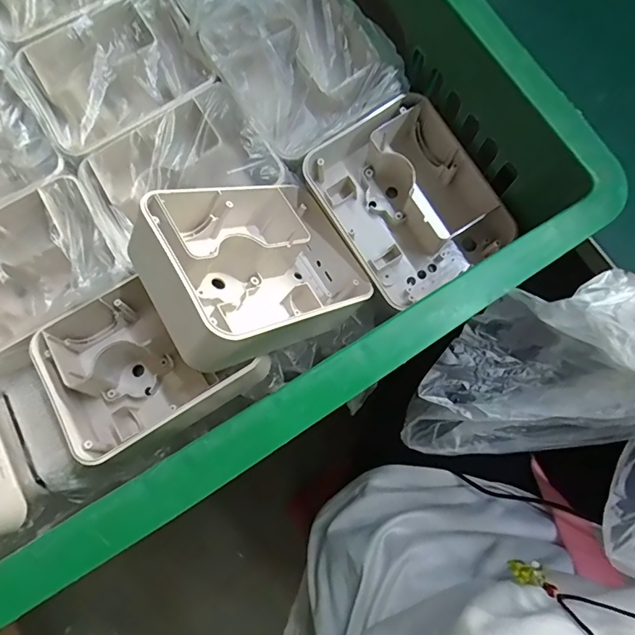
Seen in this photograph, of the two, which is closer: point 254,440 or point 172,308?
point 254,440

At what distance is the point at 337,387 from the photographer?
0.212m

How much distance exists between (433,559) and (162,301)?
0.277 metres

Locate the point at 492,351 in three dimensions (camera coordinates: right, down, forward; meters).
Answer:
(0.090, 0.017, 0.239)

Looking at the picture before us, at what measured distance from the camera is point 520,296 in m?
0.217

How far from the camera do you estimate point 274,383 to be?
327mm

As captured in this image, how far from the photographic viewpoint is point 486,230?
1.071 ft

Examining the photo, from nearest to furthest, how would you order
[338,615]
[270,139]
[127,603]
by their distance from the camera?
[270,139]
[338,615]
[127,603]

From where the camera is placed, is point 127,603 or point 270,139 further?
point 127,603

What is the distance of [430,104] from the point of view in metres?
0.307

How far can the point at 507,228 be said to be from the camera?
309 mm

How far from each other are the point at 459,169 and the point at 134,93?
0.253 meters

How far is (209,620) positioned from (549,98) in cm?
105.1

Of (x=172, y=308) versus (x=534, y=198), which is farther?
(x=534, y=198)

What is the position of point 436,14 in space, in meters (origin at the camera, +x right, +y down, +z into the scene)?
(0.068, -0.174, 0.267)

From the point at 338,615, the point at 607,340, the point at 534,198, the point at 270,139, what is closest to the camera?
the point at 607,340

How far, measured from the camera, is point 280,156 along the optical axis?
1.059ft

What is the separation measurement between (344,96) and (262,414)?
0.232 meters

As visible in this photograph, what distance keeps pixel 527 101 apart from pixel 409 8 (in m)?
0.101

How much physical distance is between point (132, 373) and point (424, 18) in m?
0.294

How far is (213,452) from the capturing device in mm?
205

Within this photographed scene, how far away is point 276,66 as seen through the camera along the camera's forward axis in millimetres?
326

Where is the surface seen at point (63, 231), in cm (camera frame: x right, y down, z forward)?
(-17.5, -5.9, 32.0)
